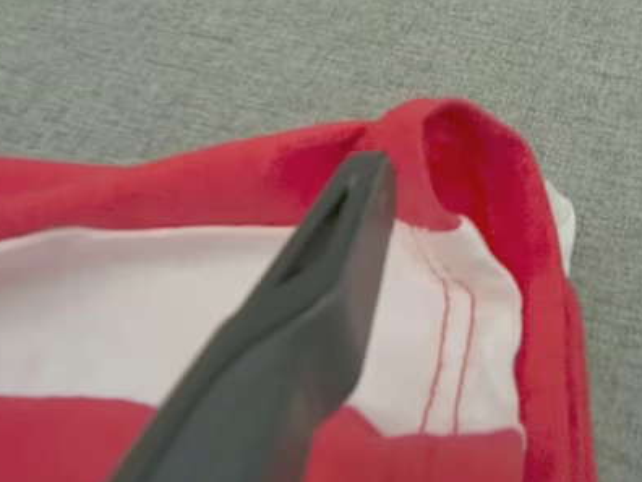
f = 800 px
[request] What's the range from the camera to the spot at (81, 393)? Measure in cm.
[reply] 15 cm
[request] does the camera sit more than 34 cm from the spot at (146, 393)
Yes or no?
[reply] No
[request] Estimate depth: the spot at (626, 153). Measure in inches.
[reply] 6 in
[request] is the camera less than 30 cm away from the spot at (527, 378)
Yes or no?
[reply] Yes
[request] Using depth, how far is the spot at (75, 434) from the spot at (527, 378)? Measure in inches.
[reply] 3 in
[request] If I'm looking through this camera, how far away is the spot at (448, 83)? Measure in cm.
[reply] 17 cm
